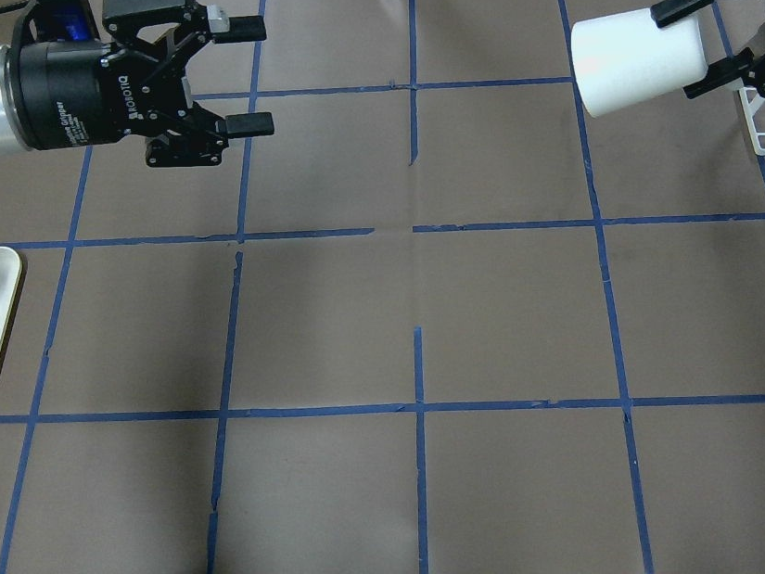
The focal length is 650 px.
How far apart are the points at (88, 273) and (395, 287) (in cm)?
41.9
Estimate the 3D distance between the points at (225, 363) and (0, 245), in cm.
37.7
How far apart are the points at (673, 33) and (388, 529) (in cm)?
58.0
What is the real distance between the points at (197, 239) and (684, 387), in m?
0.659
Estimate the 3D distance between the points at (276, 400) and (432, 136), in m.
0.427
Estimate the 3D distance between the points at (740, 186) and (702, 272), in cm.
14.3
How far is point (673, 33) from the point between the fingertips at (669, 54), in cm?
2.7
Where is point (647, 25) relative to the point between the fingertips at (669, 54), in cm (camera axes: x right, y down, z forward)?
-2.2, -1.6, -1.6
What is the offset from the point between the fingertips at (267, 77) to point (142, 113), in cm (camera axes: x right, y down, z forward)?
-9.0, 3.1, -1.7
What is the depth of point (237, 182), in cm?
93.4
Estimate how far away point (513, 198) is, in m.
0.897
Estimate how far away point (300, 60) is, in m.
1.014
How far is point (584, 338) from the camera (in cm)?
80.9
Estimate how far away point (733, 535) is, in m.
0.713
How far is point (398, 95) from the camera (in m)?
0.979
